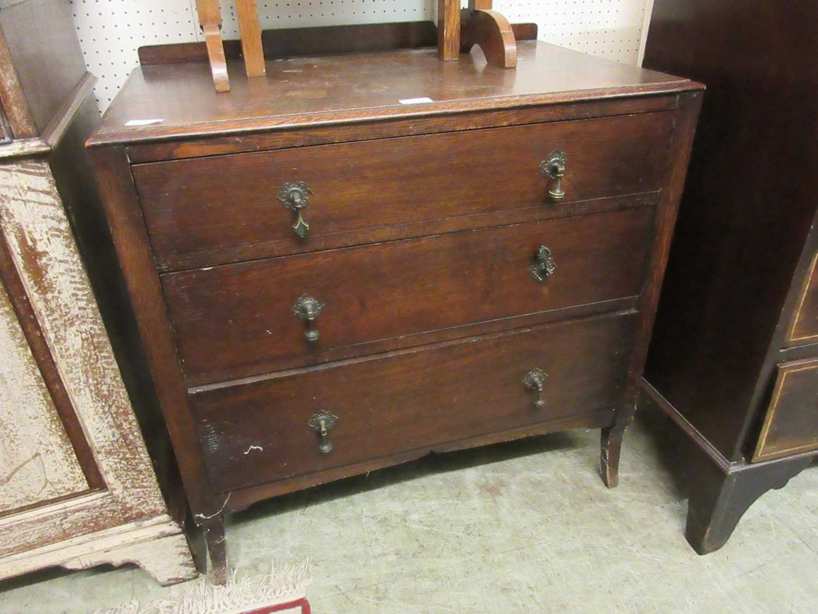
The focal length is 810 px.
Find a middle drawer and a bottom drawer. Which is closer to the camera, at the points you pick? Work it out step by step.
Middle drawer: at (395, 289), depth ~ 130.5 cm
Bottom drawer: at (409, 399), depth ~ 143.7 cm
Comparison: 130.5 < 143.7
Closer to the camera: middle drawer
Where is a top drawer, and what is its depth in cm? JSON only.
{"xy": [386, 186], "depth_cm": 121.3}
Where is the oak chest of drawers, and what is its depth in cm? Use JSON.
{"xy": [388, 255], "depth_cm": 127.1}
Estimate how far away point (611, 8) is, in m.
1.771
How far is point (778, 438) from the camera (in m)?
1.447
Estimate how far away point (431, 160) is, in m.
1.215
